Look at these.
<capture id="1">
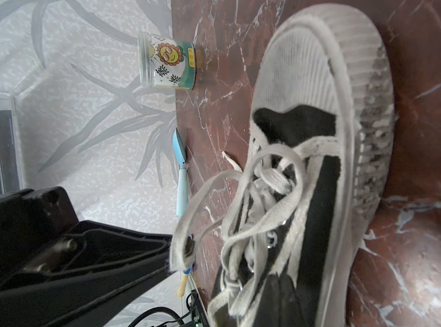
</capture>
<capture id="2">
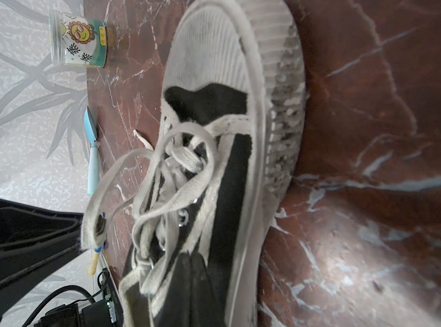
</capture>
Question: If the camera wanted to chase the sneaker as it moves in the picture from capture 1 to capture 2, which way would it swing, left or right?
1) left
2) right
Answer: 1) left

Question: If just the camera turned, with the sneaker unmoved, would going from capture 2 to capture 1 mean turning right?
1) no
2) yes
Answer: 1) no

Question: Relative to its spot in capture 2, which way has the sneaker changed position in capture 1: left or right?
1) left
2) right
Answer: 2) right

